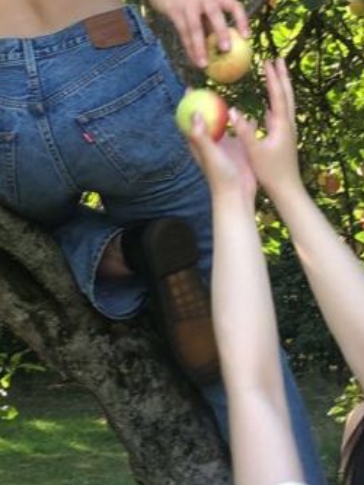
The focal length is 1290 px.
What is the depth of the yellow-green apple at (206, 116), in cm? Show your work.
Opposite edges: (176, 114), (229, 114)
Physical size ~ 7.4 cm
Size in pixels = 229 - 176 = 53 px
Depth = focal length * physical size / size in pixels = 1290 * 7.4 / 53 = 180.1 cm
